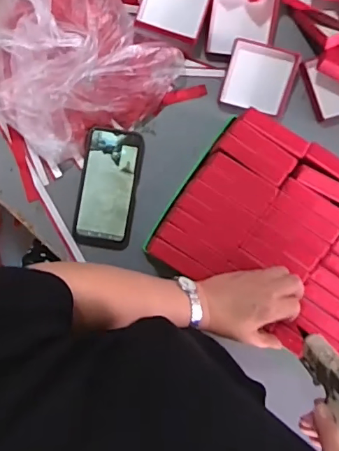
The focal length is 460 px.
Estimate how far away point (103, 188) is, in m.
0.660
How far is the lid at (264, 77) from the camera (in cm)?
66.5
